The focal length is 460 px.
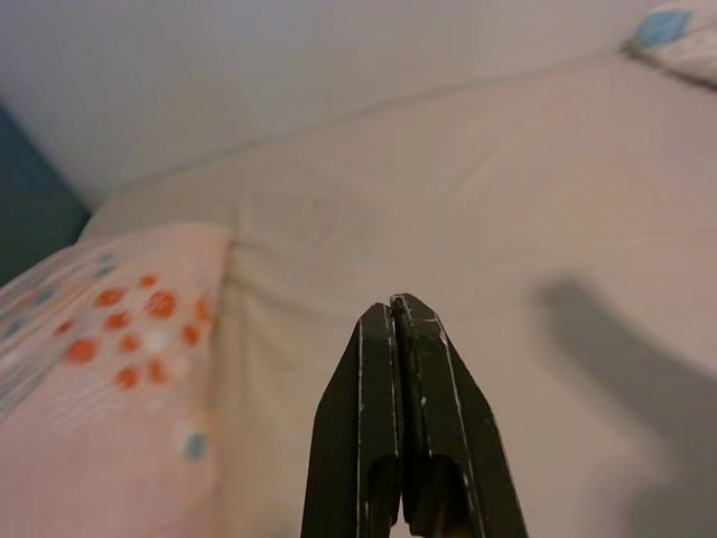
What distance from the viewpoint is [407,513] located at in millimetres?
73

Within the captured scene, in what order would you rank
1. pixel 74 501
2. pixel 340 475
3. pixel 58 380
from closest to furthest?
pixel 340 475, pixel 74 501, pixel 58 380

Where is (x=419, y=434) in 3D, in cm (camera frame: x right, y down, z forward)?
(0.9, 2.5, 6.9)

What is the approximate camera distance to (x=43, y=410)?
430 mm

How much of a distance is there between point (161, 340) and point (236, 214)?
36.0cm

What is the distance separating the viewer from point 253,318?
25.13 inches

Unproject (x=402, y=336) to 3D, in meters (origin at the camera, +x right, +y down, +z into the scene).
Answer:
(0.008, 0.013, 0.087)

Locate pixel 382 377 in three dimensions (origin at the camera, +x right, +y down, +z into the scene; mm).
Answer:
(4, 18, 78)

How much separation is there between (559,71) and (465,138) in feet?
1.049

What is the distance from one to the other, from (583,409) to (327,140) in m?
0.671

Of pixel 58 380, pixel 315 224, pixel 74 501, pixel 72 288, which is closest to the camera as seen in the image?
pixel 74 501

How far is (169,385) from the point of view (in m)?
0.480

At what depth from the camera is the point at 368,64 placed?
90.2 centimetres

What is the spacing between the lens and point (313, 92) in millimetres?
922

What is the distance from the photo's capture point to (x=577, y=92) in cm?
87.0

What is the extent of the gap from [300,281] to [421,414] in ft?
1.951

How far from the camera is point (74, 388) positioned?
0.446 m

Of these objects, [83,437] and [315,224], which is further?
[315,224]

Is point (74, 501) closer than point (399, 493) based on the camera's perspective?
No

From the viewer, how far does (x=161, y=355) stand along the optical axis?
0.496 meters

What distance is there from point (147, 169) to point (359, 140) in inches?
18.22

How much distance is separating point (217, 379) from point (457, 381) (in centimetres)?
55.2

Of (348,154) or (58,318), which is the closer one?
(58,318)
